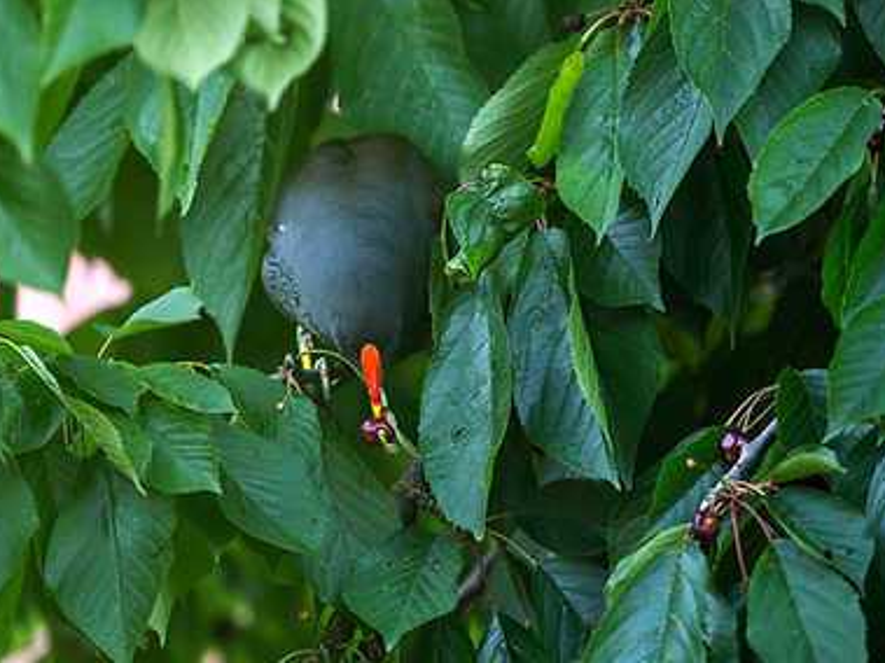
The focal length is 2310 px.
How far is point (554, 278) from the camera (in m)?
1.174
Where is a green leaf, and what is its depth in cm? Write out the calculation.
Position in the image: (227, 218)
Edges: (227, 358), (241, 99)
Size in the image = sqrt((241 - 227)^2 + (358 - 99)^2) = 259 px
Physical size: about 12.7 cm
Depth = focal length * physical size / size in the image = 2310 * 12.7 / 259 = 113.3 cm
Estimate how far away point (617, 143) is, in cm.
111.7
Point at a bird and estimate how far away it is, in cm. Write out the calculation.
Position in the image: (356, 243)
Edges: (337, 351), (372, 134)
Size in the image = sqrt((372 - 337)^2 + (351 - 134)^2) = 220 px
Physical size: about 11.6 cm
Depth = focal length * physical size / size in the image = 2310 * 11.6 / 220 = 121.8 cm
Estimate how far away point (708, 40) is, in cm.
107.4
